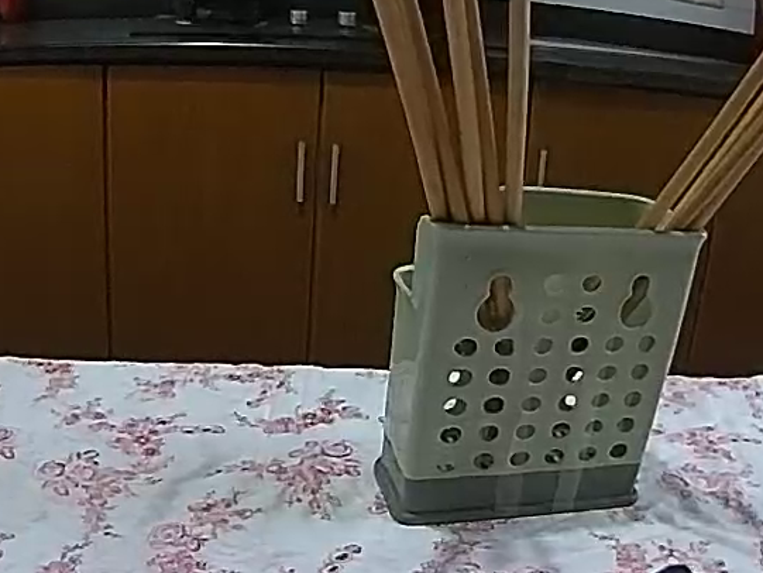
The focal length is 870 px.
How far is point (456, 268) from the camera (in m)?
0.34
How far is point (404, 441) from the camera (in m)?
0.39
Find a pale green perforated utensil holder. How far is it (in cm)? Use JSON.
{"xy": [528, 340], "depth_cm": 36.3}
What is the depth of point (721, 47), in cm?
195.9
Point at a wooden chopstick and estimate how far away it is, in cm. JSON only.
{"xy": [411, 54], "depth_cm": 28.5}
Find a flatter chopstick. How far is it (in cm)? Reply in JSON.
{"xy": [450, 175], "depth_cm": 32.5}
